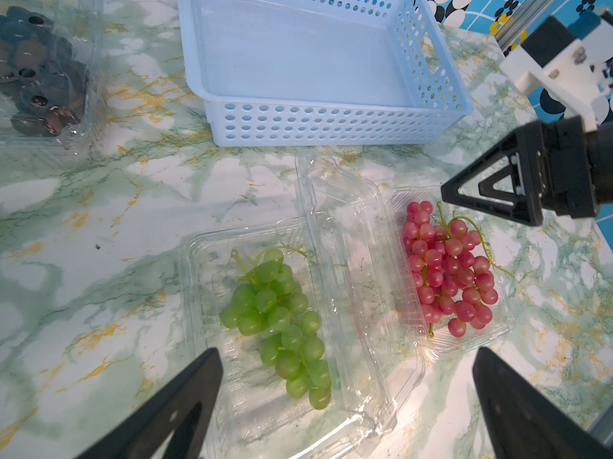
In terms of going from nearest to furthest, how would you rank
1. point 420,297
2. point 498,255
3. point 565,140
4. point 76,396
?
point 565,140
point 76,396
point 420,297
point 498,255

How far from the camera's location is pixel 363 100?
37.5 centimetres

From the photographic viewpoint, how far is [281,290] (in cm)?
24.4

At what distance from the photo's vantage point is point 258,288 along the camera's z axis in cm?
24.2

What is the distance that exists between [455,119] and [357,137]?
0.14 m

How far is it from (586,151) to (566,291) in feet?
1.19

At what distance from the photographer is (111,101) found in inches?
11.23

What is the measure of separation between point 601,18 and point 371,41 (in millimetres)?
331

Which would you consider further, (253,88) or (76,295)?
(253,88)

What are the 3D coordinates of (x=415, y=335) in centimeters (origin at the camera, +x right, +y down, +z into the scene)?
(12.9, 11.5, 29.0)

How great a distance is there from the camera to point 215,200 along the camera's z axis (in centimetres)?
28.2

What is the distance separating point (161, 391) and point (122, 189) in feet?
0.78

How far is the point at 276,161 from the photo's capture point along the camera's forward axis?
1.021ft

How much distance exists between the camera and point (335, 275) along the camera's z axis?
288 millimetres

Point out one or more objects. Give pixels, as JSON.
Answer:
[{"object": "open clear container", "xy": [208, 278]}]

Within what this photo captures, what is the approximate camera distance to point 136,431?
0.07m

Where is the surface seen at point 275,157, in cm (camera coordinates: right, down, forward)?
(-3.4, -8.3, 31.3)

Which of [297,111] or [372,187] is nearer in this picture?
[297,111]
